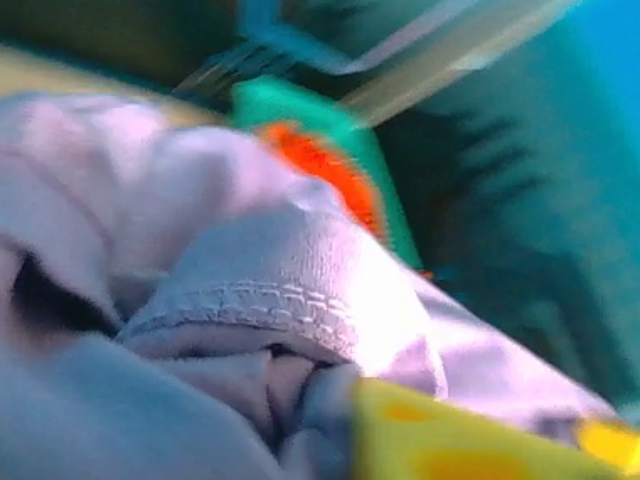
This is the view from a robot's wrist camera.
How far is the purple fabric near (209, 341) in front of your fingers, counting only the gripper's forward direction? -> 0.6 centimeters forward.
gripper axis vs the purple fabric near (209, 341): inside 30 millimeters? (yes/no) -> yes
